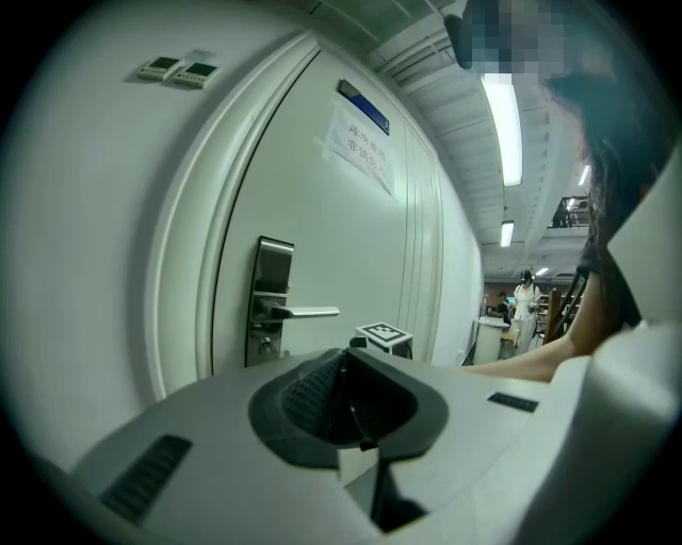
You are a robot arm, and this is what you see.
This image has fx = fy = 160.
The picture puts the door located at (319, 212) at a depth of 342 mm.
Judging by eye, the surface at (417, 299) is 644 mm from the camera.
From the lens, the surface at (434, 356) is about 866 mm away.
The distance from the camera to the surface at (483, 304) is 3139 mm.
